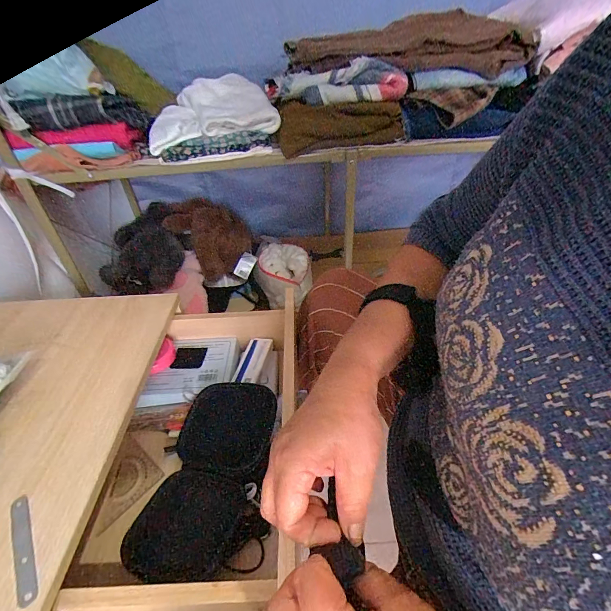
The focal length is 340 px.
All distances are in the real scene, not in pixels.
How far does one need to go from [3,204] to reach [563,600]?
2.927 ft

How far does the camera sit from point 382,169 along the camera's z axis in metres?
1.062

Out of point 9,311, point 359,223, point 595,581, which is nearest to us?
point 595,581

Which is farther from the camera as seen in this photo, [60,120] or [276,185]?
[276,185]

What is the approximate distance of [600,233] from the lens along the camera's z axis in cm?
15.9

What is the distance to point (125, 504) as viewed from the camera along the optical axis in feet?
1.543

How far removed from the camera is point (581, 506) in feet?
0.455

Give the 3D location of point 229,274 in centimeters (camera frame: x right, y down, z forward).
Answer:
(-23.3, -9.5, 104.1)

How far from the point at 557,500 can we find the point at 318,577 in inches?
5.25

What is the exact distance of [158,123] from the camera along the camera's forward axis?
2.376ft

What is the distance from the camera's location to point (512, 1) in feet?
2.816

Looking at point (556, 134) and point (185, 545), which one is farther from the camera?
point (185, 545)

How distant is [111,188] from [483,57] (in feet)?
3.306

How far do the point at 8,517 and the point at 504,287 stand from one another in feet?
1.661

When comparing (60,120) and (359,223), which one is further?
(359,223)

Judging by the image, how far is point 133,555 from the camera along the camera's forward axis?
0.428 m

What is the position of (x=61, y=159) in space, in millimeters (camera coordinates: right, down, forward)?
(-460, -275, 644)

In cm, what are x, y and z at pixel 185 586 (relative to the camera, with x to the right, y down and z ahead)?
(-11.4, 26.7, 32.4)

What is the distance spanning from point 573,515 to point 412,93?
0.746 metres

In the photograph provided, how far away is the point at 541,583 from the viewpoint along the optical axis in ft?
0.476

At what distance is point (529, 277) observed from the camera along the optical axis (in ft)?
0.617

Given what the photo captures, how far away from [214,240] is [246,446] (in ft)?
2.418

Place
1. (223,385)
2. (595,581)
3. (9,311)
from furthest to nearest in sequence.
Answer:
(9,311), (223,385), (595,581)
